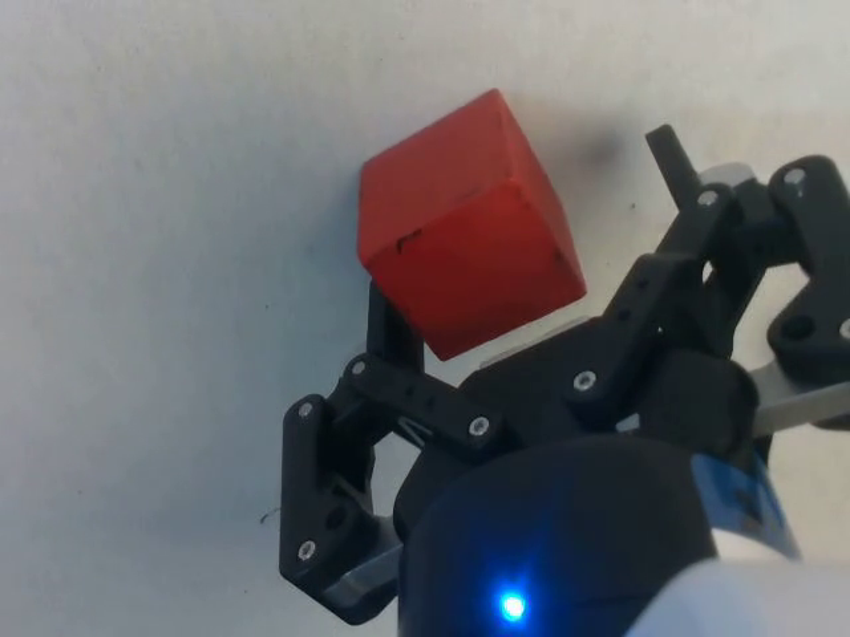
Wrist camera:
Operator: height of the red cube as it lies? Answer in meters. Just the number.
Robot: 0.053
